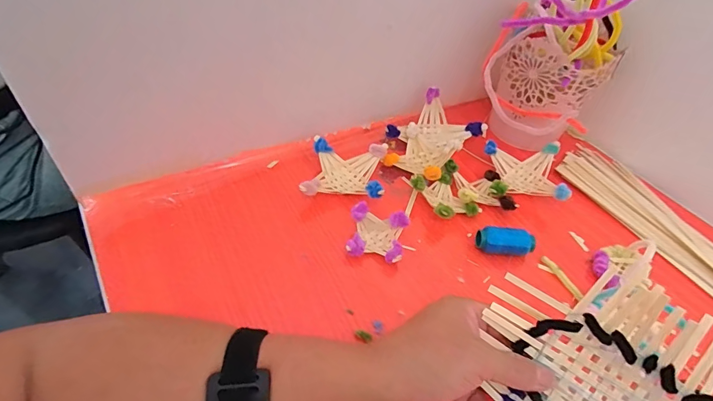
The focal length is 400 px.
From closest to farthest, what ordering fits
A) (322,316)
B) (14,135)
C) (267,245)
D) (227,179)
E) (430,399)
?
(430,399)
(322,316)
(267,245)
(227,179)
(14,135)

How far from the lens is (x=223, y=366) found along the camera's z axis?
0.24 m

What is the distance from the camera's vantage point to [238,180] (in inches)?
17.58

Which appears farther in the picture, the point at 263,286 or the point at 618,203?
the point at 618,203

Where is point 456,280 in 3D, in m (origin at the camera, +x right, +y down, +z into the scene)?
(0.095, 0.076, 0.377)

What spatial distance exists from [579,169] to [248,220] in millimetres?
397

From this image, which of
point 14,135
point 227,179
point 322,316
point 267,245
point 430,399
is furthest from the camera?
point 14,135

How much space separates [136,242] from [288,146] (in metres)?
0.19

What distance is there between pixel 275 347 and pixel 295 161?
26.7 centimetres

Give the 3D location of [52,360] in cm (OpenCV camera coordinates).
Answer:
(-17.4, 9.2, 22.8)

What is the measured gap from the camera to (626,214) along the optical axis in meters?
0.45

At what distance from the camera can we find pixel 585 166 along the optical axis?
49.6cm

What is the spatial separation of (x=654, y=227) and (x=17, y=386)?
0.56 m

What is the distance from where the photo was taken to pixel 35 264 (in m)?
1.12

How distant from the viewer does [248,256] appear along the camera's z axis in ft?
1.24

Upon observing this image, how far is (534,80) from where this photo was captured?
1.488 feet

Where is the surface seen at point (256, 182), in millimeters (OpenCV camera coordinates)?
(-113, -20, 450)

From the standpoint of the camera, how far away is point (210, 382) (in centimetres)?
23.2

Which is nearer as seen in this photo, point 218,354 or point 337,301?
point 218,354

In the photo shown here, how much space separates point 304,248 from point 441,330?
179 millimetres

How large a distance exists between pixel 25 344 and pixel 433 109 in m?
0.45

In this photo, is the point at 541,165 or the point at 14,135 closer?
the point at 541,165

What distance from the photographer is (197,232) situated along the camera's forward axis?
0.39 metres
